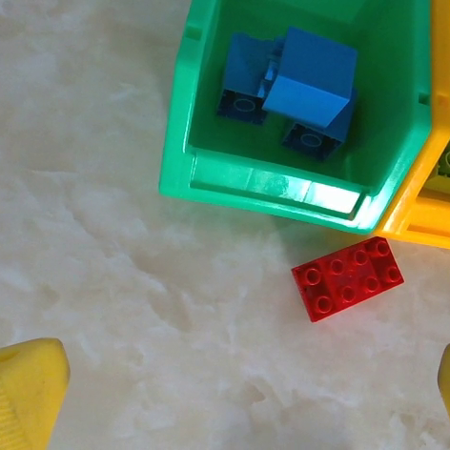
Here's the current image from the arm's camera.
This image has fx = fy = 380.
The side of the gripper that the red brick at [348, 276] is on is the right.
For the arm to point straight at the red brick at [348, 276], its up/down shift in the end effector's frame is 0.05 m down.
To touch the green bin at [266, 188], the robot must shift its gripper 0.01 m right, 0.00 m up and 0.12 m forward.
